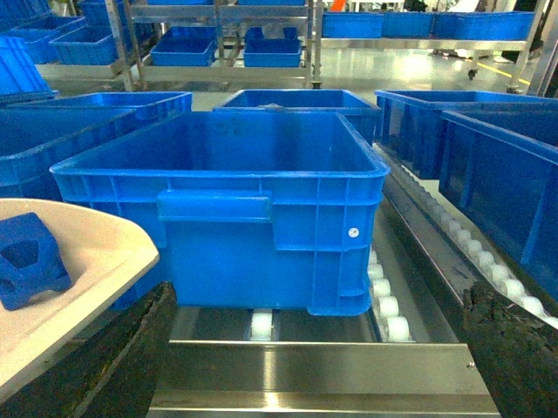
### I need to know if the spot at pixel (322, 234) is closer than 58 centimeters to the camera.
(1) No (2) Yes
(2)

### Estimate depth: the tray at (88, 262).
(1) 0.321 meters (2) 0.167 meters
(1)

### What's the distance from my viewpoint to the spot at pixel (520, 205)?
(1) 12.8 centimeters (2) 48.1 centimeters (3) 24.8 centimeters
(2)

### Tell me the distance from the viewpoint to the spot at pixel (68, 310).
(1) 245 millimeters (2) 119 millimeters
(1)

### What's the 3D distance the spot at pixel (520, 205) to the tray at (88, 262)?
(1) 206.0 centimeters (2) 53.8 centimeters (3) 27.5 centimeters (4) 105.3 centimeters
(2)

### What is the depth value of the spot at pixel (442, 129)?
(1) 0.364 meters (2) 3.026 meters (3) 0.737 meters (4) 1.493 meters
(3)

